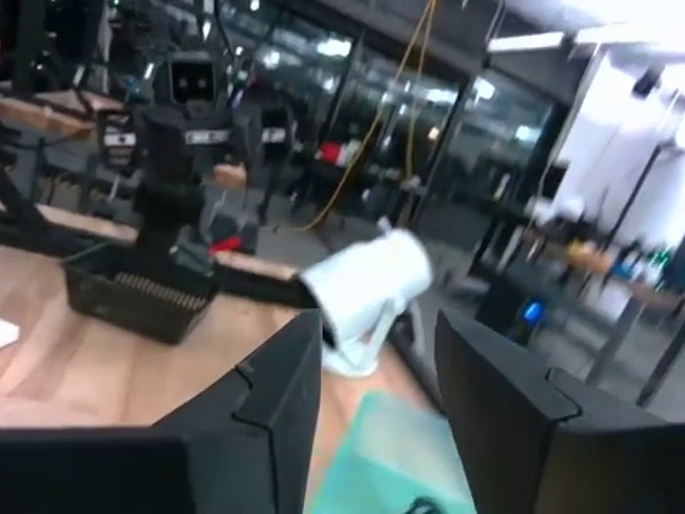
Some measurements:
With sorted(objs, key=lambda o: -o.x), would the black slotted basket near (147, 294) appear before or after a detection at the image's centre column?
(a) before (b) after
(b)
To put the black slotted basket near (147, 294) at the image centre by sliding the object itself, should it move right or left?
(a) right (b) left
(a)
